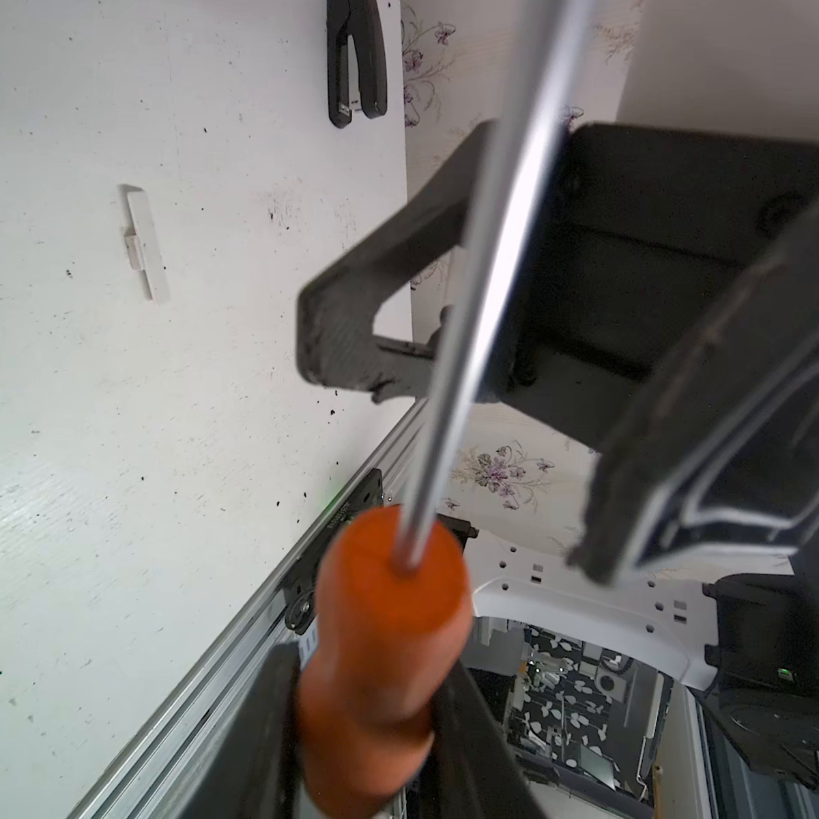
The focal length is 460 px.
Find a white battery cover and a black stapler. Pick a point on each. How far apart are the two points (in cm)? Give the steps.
White battery cover: pixel (143, 242), depth ≈ 25.7 cm
Black stapler: pixel (372, 72), depth ≈ 38.6 cm
Difference in the image plane ≈ 21.9 cm
Depth difference = 38.6 − 25.7 = 12.9 cm
Distance = √(difference in the image plane² + depth difference²) = √(21.9² + 12.9²) = 25.4 cm
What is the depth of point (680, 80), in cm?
9.3
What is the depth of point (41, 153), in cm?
20.9
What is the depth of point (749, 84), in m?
0.09
